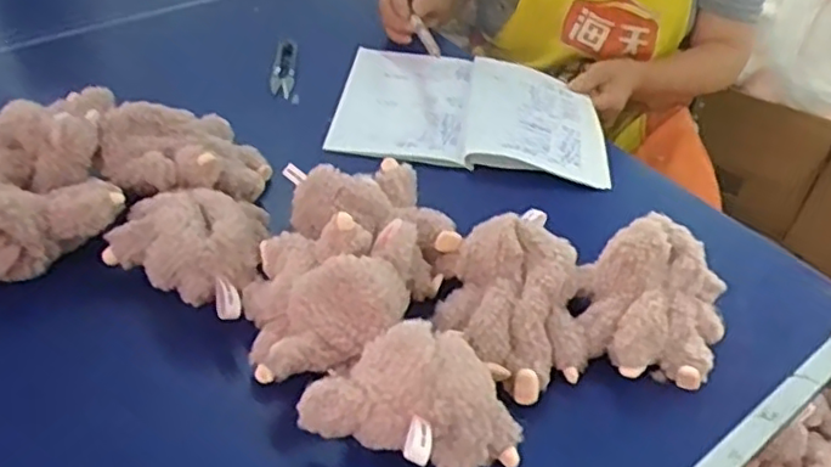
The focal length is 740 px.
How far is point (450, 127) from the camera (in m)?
0.75
